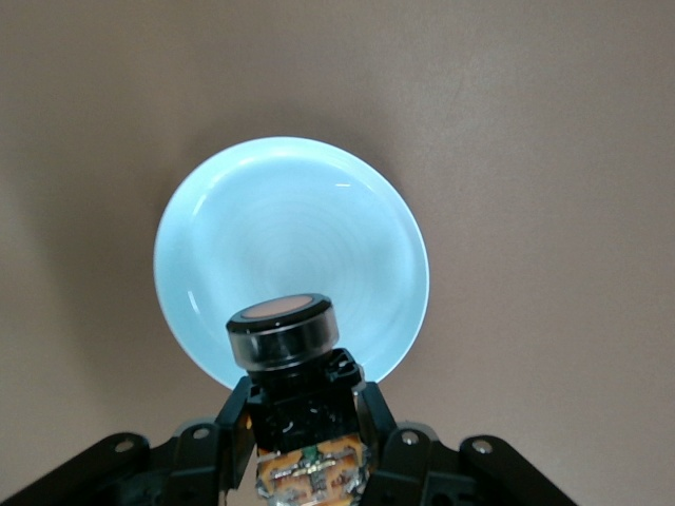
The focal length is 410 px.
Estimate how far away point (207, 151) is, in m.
0.271
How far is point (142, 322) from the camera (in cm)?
30.7
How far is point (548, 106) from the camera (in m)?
0.242
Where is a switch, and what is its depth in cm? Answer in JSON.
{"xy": [297, 378], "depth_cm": 13.2}
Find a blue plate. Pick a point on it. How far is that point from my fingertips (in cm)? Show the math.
Where the fingertips would meet: pixel (313, 403), depth ~ 16.4 cm
Blue plate: pixel (291, 232), depth ~ 27.1 cm
Ahead = object depth - fingertip depth = 27.1 - 16.4 = 10.7 cm
Right of the fingertips ~ -2.1 cm
Down from the fingertips ~ -7.4 cm
Distance = sqrt(ahead**2 + right**2 + down**2) = sqrt(10.7**2 + (-2.1)**2 + (-7.4)**2) = 13.2 cm
